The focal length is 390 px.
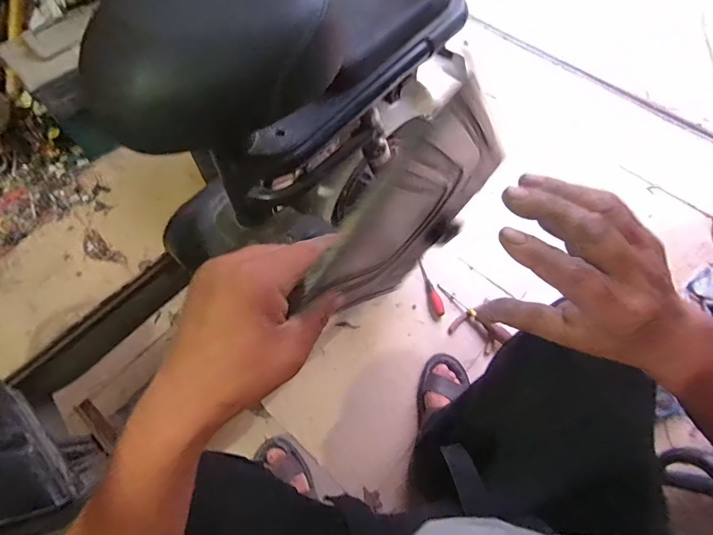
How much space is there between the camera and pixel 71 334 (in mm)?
651

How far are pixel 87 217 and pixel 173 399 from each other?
3.634ft

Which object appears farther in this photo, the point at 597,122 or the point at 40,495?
the point at 597,122

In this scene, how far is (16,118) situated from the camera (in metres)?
1.174

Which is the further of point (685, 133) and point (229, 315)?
point (685, 133)

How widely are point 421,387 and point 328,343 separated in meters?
0.238

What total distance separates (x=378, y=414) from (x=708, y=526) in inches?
23.55

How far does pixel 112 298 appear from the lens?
0.677m

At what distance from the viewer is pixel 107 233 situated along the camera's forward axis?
1.085 metres

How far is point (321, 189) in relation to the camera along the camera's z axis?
700 mm

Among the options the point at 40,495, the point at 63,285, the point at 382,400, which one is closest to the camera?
the point at 40,495

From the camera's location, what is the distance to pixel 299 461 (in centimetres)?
81.4

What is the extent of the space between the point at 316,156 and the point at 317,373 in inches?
21.49

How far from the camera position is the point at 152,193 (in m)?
1.112

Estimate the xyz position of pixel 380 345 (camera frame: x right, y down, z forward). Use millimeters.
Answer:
(58, 186, 942)

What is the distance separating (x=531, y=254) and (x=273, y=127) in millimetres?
383

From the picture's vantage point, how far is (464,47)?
57.63 inches

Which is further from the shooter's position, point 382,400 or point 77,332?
point 382,400

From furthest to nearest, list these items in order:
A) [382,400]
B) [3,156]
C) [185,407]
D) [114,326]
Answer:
[3,156], [382,400], [114,326], [185,407]

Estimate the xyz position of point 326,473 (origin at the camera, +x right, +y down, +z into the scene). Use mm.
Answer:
(-62, 430, 818)

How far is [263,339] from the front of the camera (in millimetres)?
240

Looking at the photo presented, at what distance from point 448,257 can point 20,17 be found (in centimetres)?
140.7

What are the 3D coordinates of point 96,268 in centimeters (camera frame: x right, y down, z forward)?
(-68.6, 0.2, 103.5)
